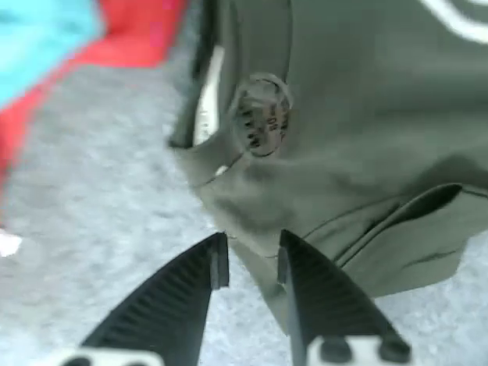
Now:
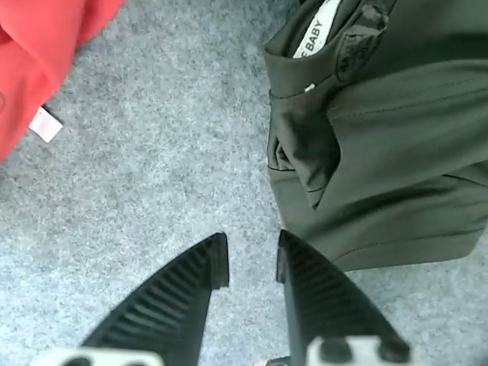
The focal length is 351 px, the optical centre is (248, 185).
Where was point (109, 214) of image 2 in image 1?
[89, 302]
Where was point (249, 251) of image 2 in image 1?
[231, 308]
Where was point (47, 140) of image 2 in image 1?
[10, 253]
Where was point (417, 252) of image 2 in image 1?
[398, 282]
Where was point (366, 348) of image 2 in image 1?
on the gripper
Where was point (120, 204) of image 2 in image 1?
[97, 292]
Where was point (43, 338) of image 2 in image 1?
out of view
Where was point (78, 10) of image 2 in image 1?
out of view
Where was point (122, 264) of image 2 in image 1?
hidden
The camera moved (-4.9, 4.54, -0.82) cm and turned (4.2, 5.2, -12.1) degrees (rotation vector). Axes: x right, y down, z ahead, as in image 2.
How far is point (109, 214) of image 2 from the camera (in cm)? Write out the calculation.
Same point in image 1: (89, 302)
Lens distortion: small
With the camera's turn undone = (89, 302) rotated by (-4.2, -5.2, 12.1) degrees = (18, 295)
Parallax in x = 18 - 109 = -91 px
Pixels from centre = 18 - 248 = -230 px
Depth = (focal length · move right - pixels from centre · move ahead) / parallax = (351 · (-4.9) - (-230) · (-0.82)) / (-91) = (-1719.9 - 188.6) / (-91) = -1908.5 / (-91) = 21.0 cm
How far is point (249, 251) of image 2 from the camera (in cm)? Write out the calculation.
Same point in image 1: (231, 308)
Lens distortion: small
With the camera's turn undone = (231, 308) rotated by (-4.2, -5.2, 12.1) degrees = (169, 329)
Parallax in x = 169 - 249 = -80 px
Pixels from centre = 169 - 248 = -79 px
Depth = (focal length · move right - pixels from centre · move ahead) / parallax = (351 · (-4.9) - (-79) · (-0.82)) / (-80) = (-1719.9 - 64.78) / (-80) = -1784.68 / (-80) = 22.3 cm
